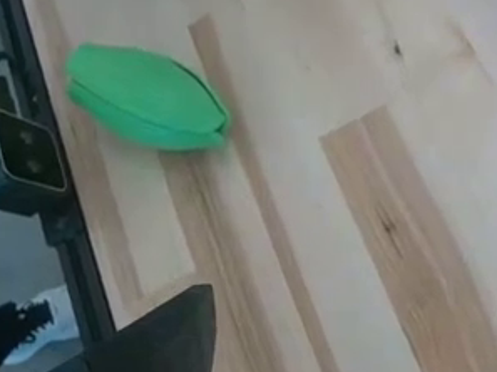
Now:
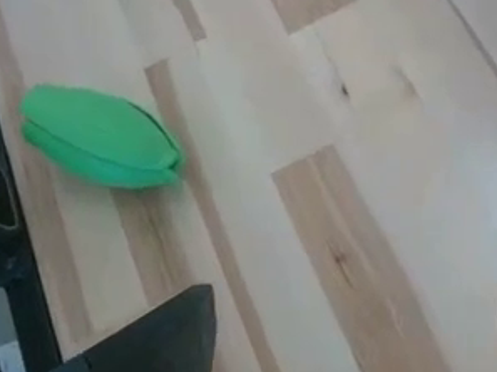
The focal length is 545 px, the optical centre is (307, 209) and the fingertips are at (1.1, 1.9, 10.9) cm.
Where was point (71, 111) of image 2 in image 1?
[115, 71]
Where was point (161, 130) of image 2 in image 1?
[207, 91]
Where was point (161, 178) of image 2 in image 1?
[207, 141]
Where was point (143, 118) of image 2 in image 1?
[188, 78]
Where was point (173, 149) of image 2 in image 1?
[218, 111]
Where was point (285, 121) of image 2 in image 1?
[334, 82]
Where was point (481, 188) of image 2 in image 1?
out of view
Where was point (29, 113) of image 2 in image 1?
[74, 73]
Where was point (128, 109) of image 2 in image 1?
[172, 69]
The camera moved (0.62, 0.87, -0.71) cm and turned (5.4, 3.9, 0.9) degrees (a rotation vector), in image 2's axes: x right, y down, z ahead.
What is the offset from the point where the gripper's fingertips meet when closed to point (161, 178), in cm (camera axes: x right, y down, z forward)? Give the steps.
Same point in image 1: (207, 141)
Lens distortion: small
Without the rotation = (207, 141) rotated by (-5.4, -3.9, -0.9) degrees = (168, 194)
Shift in y = 194 - 178 = 16 px
Pixels from centre = 194 - 209 = -15 px
Depth = (focal length · move down - pixels from centre · move ahead) / shift = (545 · 0.87 - (-15) · (-0.71)) / 16 = (474.15 - 10.65) / 16 = 463.5 / 16 = 29.0 cm
Right of the camera = (x - centre x) · depth / focal length = (161 - 307) · 29.0 / 545 = -7.8 cm
Down from the camera = (y - centre y) · depth / focal length = (178 - 209) · 29.0 / 545 = -1.6 cm
From the fingertips = (right, down, depth) - fingertips = (-7.8, -1.6, 29.0) - (1.1, 1.9, 10.9) = (-8.9, -3.5, 18.1) cm
Would closing now pinch that exact spot? no
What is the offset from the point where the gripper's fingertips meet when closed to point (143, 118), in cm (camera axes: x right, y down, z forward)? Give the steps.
Same point in image 1: (188, 78)
Lens distortion: small
Without the rotation = (188, 78) rotated by (-5.4, -3.9, -0.9) degrees = (149, 132)
Shift in y = 132 - 118 = 14 px
Pixels from centre = 132 - 209 = -77 px
Depth = (focal length · move down - pixels from centre · move ahead) / shift = (545 · 0.87 - (-77) · (-0.71)) / 14 = (474.15 - 54.67) / 14 = 419.48 / 14 = 30.0 cm
Right of the camera = (x - centre x) · depth / focal length = (143 - 307) · 30.0 / 545 = -9.0 cm
Down from the camera = (y - centre y) · depth / focal length = (118 - 209) · 30.0 / 545 = -5.0 cm
From the fingertips = (right, down, depth) - fingertips = (-9.0, -5.0, 30.0) - (1.1, 1.9, 10.9) = (-10.1, -6.9, 19.1) cm
Would closing now pinch that exact spot? no
